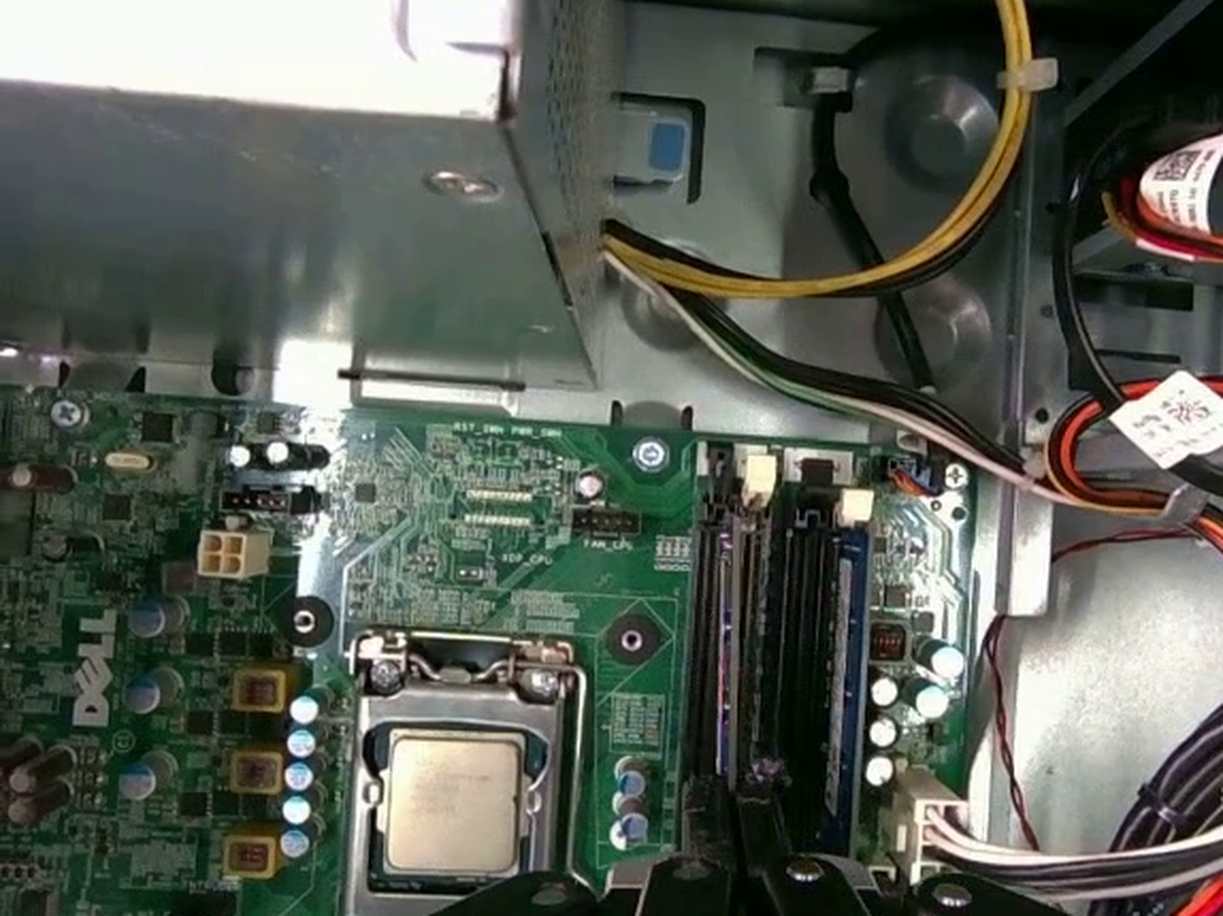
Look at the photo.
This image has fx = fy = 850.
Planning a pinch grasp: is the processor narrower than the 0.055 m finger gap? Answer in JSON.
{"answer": true}
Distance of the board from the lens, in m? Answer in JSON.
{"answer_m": 0.196}
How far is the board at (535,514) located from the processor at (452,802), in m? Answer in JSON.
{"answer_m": 0.067}
